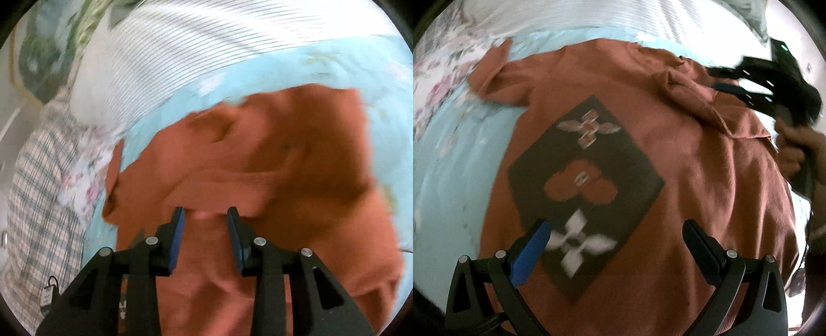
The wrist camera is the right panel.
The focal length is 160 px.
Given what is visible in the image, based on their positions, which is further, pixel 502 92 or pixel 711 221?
pixel 502 92

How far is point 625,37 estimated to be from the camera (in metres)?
0.331

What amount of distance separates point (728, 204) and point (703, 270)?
5.63 inches

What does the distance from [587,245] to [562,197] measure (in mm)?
53

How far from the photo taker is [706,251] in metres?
0.070

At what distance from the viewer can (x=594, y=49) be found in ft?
0.883

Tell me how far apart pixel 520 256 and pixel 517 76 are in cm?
31.5

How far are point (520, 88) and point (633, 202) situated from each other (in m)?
0.252

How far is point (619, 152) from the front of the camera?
0.184 metres

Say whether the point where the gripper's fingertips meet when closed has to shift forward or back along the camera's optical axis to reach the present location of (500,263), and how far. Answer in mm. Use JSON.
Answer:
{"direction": "back", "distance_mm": 76}

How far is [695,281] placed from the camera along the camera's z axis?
0.411 feet

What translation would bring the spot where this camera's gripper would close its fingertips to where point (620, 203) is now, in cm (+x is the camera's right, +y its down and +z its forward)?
(0.4, -0.5, 2.6)

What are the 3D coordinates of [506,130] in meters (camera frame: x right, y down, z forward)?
(-0.161, -0.065, 0.187)

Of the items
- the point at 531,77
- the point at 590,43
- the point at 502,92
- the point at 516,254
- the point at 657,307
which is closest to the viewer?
the point at 516,254

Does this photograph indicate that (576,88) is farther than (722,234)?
Yes

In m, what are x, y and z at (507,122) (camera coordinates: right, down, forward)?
(-0.166, -0.078, 0.192)

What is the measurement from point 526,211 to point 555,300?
3.62 inches

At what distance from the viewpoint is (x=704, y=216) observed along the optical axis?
160mm

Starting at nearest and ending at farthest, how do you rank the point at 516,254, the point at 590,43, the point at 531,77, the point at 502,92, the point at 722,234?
the point at 516,254
the point at 722,234
the point at 502,92
the point at 531,77
the point at 590,43

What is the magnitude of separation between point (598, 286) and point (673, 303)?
0.079 m

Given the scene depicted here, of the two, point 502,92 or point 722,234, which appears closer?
point 722,234

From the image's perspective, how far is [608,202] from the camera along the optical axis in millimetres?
155

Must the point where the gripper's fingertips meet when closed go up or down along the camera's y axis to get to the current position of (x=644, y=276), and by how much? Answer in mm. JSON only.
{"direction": "down", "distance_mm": 59}

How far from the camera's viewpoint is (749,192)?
7.07 inches

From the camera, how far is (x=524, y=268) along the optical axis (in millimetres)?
64

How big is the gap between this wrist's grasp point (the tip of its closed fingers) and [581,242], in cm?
4.2

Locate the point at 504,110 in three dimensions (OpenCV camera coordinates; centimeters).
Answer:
(-18.7, -10.5, 20.1)
